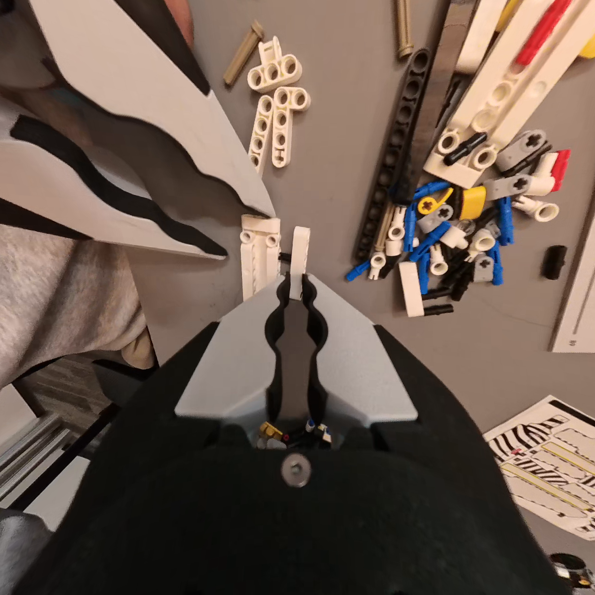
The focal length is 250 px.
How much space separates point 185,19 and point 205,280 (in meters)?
0.13

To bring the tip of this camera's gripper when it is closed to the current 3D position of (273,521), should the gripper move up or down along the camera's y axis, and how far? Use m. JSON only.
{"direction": "down", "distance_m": 0.053}

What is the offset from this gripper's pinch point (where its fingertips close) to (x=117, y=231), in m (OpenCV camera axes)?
(-0.078, -0.014, -0.045)

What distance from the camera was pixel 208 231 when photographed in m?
0.16

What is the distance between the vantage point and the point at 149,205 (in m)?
0.12

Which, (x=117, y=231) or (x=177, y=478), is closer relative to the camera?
(x=177, y=478)

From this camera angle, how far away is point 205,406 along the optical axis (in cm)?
6.6

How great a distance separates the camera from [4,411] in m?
2.08

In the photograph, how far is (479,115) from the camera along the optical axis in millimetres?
95

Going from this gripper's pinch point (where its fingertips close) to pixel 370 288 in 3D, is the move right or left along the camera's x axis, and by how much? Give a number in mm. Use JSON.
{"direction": "right", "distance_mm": 45}

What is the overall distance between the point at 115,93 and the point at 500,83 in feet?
0.43

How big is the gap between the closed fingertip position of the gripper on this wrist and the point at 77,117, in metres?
0.17

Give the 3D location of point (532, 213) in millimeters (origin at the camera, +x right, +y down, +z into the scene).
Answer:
(104, -37, 110)

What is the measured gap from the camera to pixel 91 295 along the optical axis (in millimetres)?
226

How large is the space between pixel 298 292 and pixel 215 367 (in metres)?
0.09

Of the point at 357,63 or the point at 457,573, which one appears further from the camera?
the point at 357,63

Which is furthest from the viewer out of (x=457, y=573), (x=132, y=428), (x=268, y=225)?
(x=268, y=225)

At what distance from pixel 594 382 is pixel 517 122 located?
0.15m

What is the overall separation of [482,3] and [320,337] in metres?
0.13

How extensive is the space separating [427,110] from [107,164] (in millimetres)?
148

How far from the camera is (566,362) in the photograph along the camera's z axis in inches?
5.65

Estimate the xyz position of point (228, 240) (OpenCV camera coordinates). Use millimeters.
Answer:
(-45, -37, 162)

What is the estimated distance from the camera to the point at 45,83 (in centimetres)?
8.9

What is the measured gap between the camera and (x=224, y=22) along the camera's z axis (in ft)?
0.36

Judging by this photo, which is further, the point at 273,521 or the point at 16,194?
the point at 16,194

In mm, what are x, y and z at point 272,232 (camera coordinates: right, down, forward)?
(-15, -38, 147)

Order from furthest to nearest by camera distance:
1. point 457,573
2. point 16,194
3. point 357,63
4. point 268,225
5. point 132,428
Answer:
1. point 268,225
2. point 357,63
3. point 16,194
4. point 132,428
5. point 457,573
